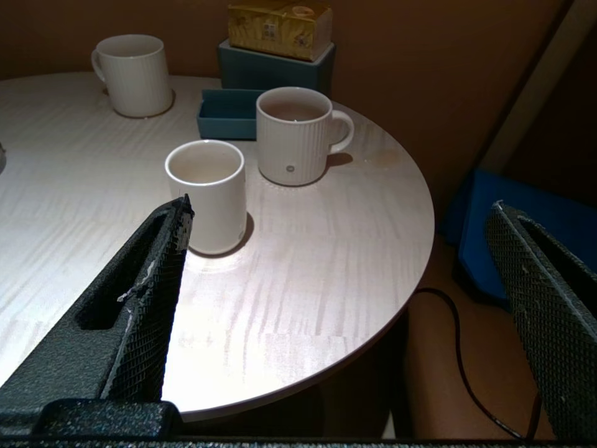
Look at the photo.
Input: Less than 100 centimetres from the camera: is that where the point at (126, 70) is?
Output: yes
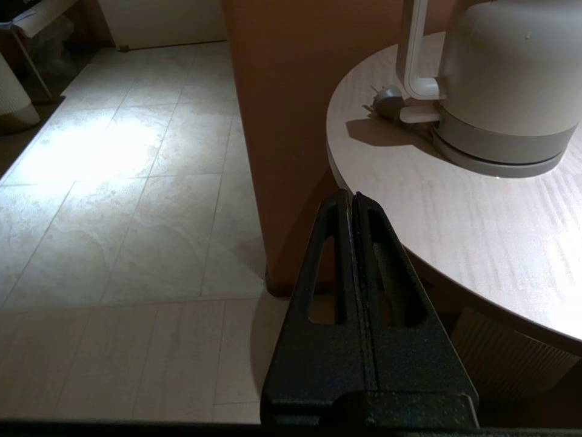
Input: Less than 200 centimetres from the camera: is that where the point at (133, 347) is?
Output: yes
